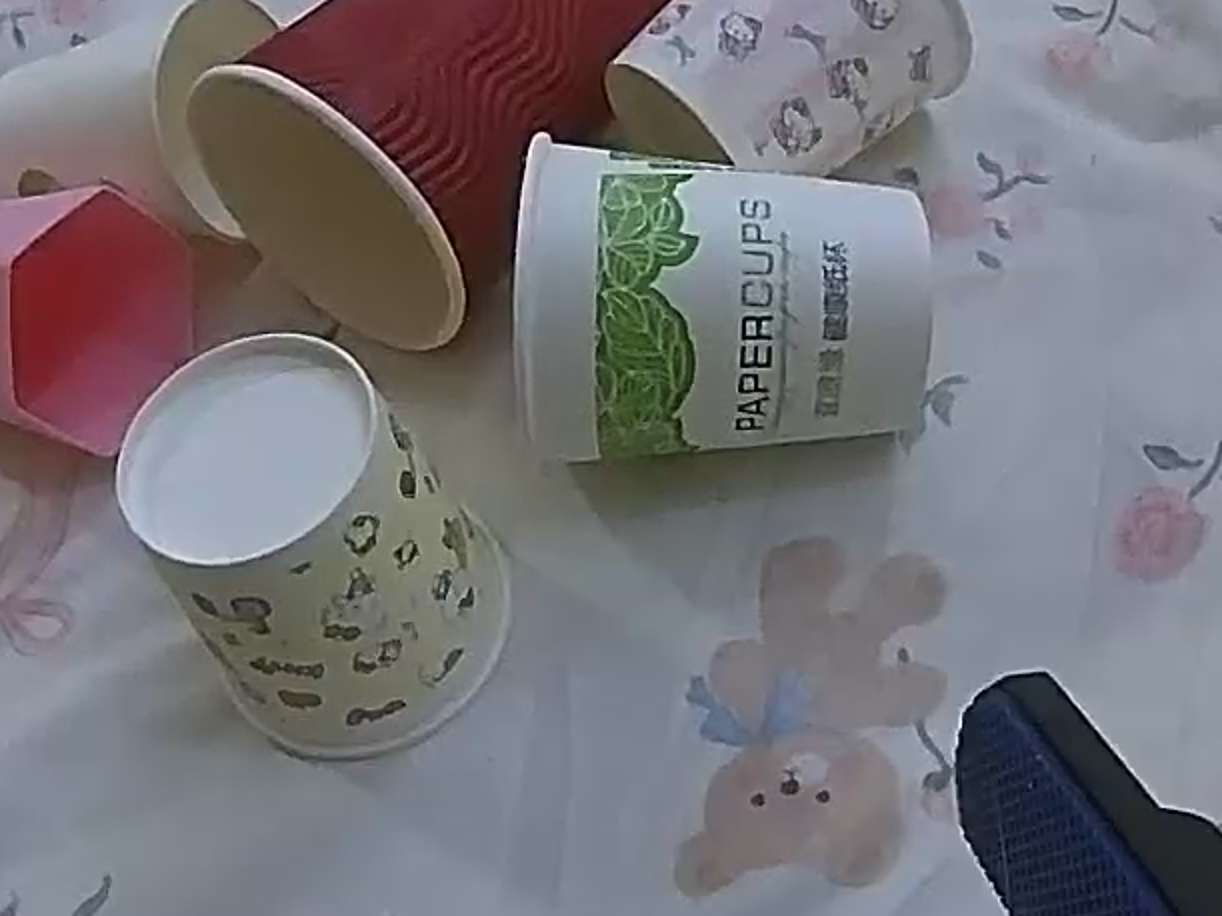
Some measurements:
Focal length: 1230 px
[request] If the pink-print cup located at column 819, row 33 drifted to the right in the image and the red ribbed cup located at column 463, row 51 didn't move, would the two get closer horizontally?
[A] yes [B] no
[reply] [B] no
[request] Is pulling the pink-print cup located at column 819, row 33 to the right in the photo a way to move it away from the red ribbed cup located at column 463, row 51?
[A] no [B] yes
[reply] [B] yes
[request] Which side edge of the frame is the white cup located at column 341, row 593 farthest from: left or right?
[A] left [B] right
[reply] [B] right
